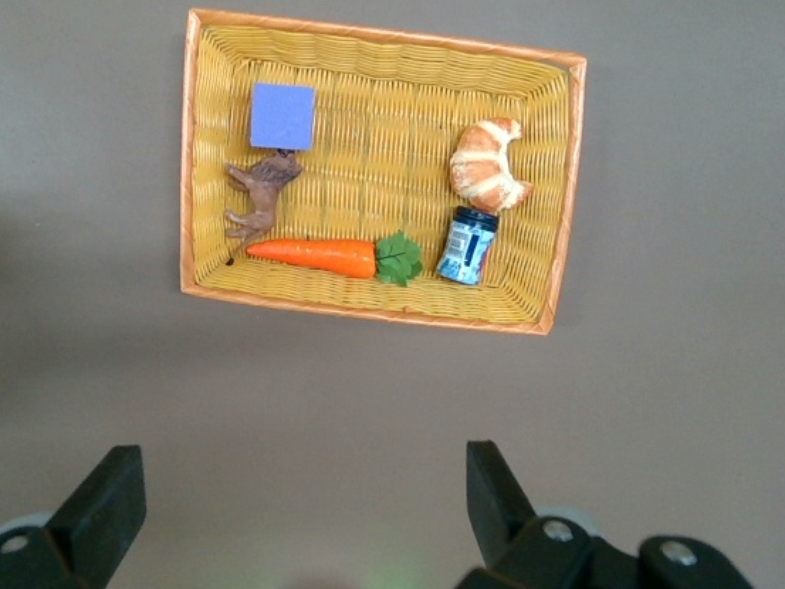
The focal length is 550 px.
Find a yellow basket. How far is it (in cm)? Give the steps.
Pixel: (399, 95)
Opposite edges: (182, 152), (574, 196)
Span in pixels = sqrt((574 - 182)**2 + (196 - 152)**2) = 394 px
True span ~ 39.2 cm
Depth = focal length * true span / span in pixels = 550 * 39.2 / 394 = 54.7 cm
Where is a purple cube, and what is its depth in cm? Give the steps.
Pixel: (281, 107)
Opposite edges: (280, 147), (284, 85)
Span in pixels = sqrt((284 - 280)**2 + (147 - 85)**2) = 62 px
True span ~ 5.9 cm
Depth = focal length * true span / span in pixels = 550 * 5.9 / 62 = 52.3 cm
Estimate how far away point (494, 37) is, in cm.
57.8
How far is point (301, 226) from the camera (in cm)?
60.7
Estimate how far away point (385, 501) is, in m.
0.653
